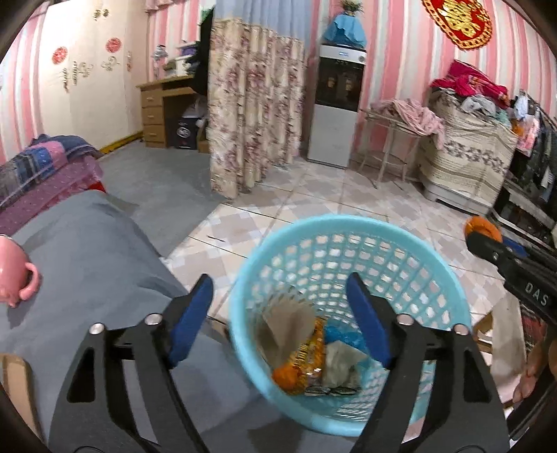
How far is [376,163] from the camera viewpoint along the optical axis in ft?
5.65

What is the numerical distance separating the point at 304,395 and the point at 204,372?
9.39 inches

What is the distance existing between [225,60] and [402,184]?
1611 mm

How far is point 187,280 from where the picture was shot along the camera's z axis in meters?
0.76

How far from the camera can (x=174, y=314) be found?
0.246 ft

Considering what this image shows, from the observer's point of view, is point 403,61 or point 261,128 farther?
point 403,61

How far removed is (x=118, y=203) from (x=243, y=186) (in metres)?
0.87

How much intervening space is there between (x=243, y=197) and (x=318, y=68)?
1145mm

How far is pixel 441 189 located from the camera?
4.374 feet

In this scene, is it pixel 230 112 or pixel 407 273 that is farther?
pixel 230 112

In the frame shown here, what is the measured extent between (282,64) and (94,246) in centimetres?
131.8

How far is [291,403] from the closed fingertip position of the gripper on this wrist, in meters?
0.09

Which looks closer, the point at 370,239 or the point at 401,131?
the point at 370,239

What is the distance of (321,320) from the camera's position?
0.33 m

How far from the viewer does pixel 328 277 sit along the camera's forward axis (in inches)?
12.41

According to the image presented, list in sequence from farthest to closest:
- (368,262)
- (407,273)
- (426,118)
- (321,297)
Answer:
(426,118) → (321,297) → (368,262) → (407,273)

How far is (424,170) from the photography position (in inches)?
57.78

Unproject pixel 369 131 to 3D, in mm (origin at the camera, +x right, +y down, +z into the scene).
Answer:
(819, -813, 1705)

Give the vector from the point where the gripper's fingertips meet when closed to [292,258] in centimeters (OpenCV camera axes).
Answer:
(1.7, 1.1, 13.5)

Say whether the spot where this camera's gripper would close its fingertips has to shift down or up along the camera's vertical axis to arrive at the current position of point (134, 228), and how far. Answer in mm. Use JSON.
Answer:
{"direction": "up", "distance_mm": 25}

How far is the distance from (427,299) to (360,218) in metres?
0.14

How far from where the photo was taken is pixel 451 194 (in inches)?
51.16

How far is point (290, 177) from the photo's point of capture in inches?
59.18

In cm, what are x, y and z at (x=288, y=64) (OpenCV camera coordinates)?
(5.8, -96.8, 106.9)

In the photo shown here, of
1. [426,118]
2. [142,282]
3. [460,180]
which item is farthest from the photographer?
[460,180]

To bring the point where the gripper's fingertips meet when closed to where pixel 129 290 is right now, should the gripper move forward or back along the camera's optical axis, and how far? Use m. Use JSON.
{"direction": "forward", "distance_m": 0.032}

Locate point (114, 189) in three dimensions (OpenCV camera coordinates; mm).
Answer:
(-1250, -247, 1274)
